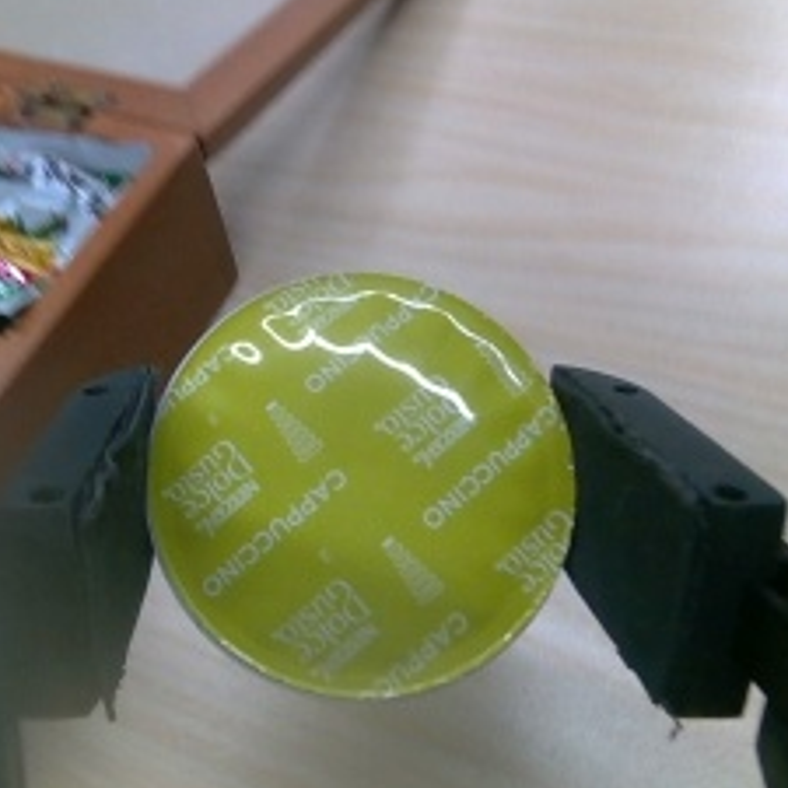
### Which side is the wooden compartment box @ (134, 299) on compared to the yellow-green foil-topped coffee capsule in the image, right or left?
left

### Hey, can you tell me whether the yellow-green foil-topped coffee capsule is closer to the camera or farther from it than the wooden compartment box @ (134, 299)?
closer

### From what you can see, is the yellow-green foil-topped coffee capsule narrow enough to fit between fingers opened to 30 mm?
no

### is the wooden compartment box @ (134, 299) down or up from the yellow-green foil-topped coffee capsule in the frame
up

